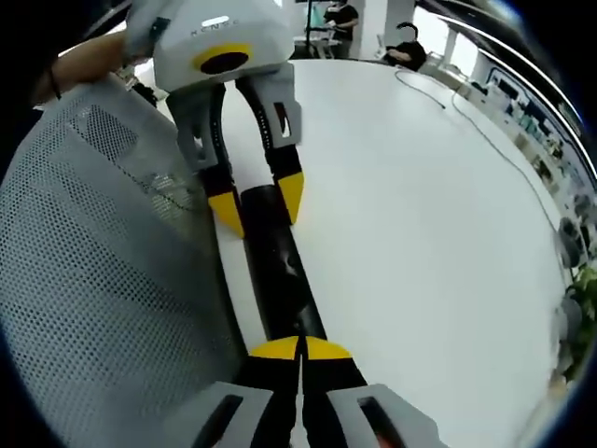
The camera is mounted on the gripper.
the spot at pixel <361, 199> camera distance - 7.7 inches.
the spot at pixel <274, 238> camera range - 6.2 inches.
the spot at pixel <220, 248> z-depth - 6.8 inches.
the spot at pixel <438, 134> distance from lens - 10.8 inches.
